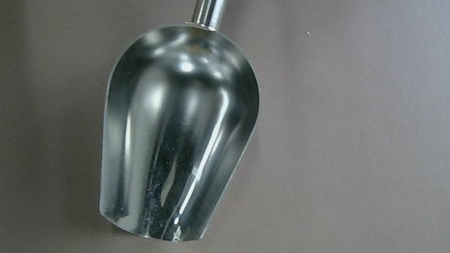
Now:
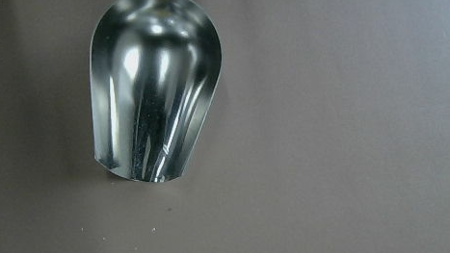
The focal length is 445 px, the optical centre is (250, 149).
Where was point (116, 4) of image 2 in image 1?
[143, 37]
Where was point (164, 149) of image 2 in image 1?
[181, 203]
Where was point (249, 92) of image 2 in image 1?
[283, 144]
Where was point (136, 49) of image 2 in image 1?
[161, 87]
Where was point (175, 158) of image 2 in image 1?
[194, 215]
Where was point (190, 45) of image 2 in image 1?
[223, 88]
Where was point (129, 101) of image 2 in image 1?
[147, 145]
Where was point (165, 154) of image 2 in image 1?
[182, 209]
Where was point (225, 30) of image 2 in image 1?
[263, 71]
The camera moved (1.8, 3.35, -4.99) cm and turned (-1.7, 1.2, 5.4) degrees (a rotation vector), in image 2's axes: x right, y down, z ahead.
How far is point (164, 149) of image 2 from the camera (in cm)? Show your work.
In image 1: (181, 203)
Lens distortion: small
Without the rotation = (181, 203) rotated by (1.7, -1.2, -5.4) degrees = (176, 197)
Parallax in y = 197 - 149 = 48 px
Pixels from centre = 197 - 149 = 48 px
Depth = (focal length * move down - pixels from centre * move ahead) / parallax = (445 * 3.35 - 48 * (-4.99)) / 48 = (1490.75 - (-239.52)) / 48 = 1730.27 / 48 = 36.0 cm
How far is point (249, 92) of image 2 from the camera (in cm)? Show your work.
In image 1: (283, 144)
Lens distortion: small
Without the rotation = (283, 144) rotated by (1.7, -1.2, -5.4) degrees = (272, 128)
Parallax in y = 128 - 92 = 36 px
Pixels from centre = 128 - 149 = -21 px
Depth = (focal length * move down - pixels from centre * move ahead) / parallax = (445 * 3.35 - (-21) * (-4.99)) / 36 = (1490.75 - 104.79) / 36 = 1385.96 / 36 = 38.5 cm
